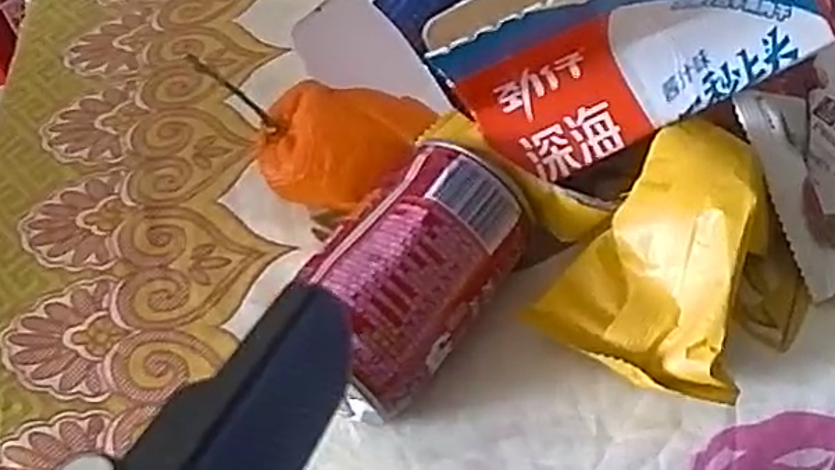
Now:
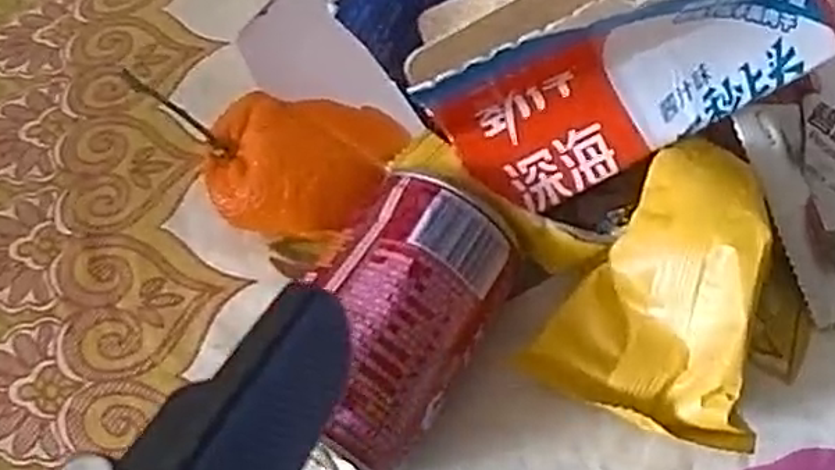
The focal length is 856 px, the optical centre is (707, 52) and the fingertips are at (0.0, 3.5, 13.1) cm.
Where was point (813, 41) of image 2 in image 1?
[807, 30]
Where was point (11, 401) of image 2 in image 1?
[64, 345]
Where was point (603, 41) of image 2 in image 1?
[606, 22]
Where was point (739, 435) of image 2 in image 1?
[723, 388]
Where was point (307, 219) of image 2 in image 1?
[345, 189]
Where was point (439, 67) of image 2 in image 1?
[453, 35]
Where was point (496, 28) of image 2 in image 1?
[503, 1]
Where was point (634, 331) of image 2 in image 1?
[631, 291]
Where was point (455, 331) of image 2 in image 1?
[464, 279]
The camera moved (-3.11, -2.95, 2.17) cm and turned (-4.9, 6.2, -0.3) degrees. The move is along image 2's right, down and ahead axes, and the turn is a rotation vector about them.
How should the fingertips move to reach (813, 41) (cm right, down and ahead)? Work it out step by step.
Same point in image 1: (807, 30)
Lens distortion: small
Corrected for the turn = (807, 30) rotated by (4.9, -6.2, 0.3) degrees = (714, -43)
Disparity in x = 714 − 813 = -99 px
Pixels from centre = 714 − 707 = 7 px
Depth = (focal length × move right − pixels from centre × move ahead) ÷ disparity = (856 × (-3.11) − 7 × 2.17) ÷ (-99) = (-2662.16 − 15.19) ÷ (-99) = -2677.35 ÷ (-99) = 27.0 cm
Right of the camera = (x − centre x) × depth ÷ focal length = (813 − 707) × 27.0 ÷ 856 = 3.3 cm
Down from the camera = (y − centre y) × depth ÷ focal length = (41 − 52) × 27.0 ÷ 856 = -0.3 cm
From the fingertips = (right, down, depth) − fingertips = (3.3, -0.3, 27.0) − (0.0, 3.5, 13.1) = (3.3, -3.8, 13.9) cm
Between the fingers? no
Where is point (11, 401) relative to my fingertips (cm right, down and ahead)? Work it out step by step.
Same point in image 1: (64, 345)
Lens distortion: too large to triangulate
Depth ≈ 19.8 cm
Right of the camera ≈ -23.4 cm
Down from the camera ≈ 11.8 cm
From the fingertips = (right, down, depth) − fingertips = (-23.4, 11.8, 19.8) − (0.0, 3.5, 13.1) = (-23.4, 8.3, 6.7) cm
Between the fingers? no
